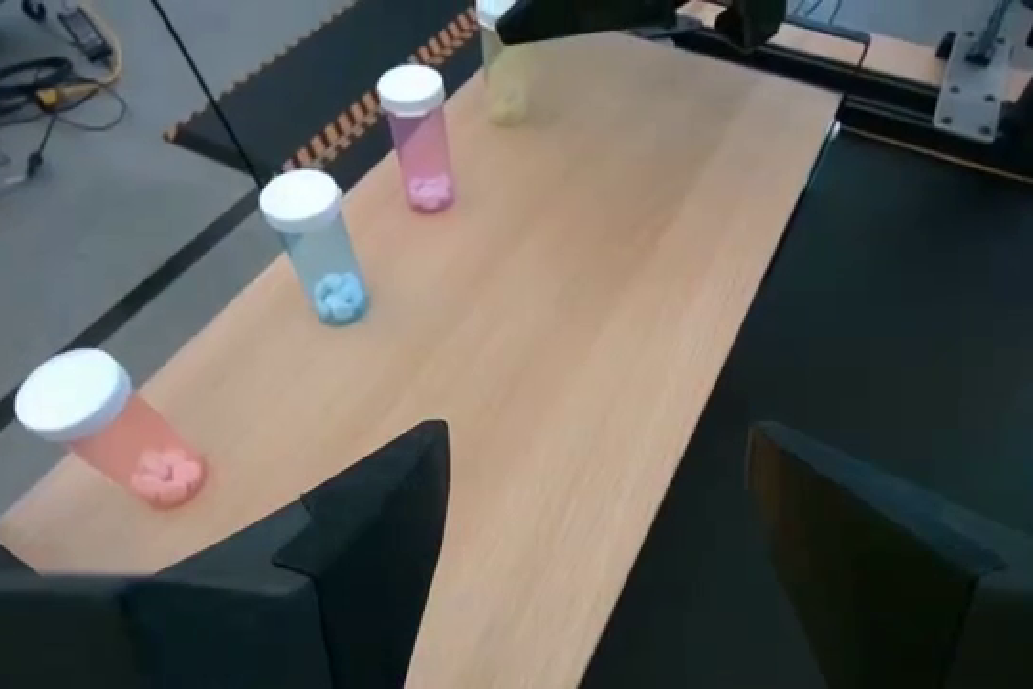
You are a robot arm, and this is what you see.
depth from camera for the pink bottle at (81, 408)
16.2 cm
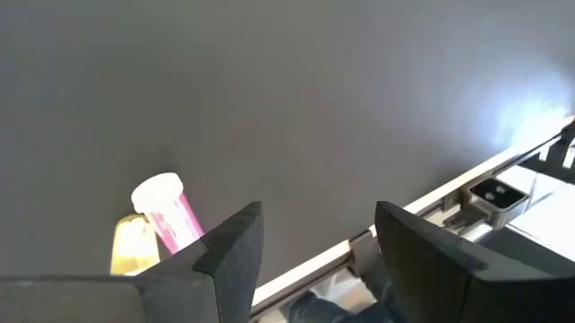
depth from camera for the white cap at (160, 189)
16.4 cm
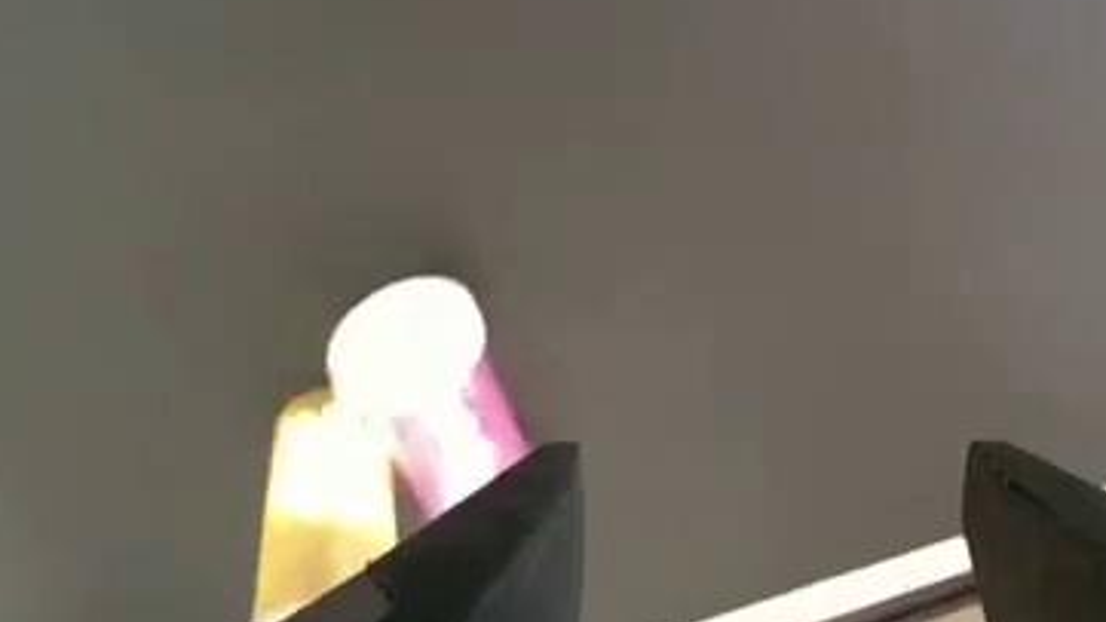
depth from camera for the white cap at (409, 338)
17.6 cm
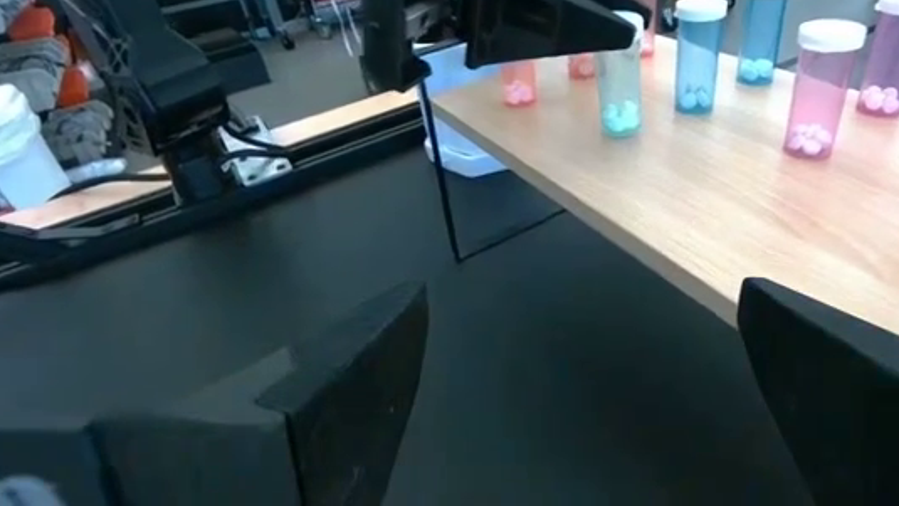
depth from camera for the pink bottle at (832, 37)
23.6 cm
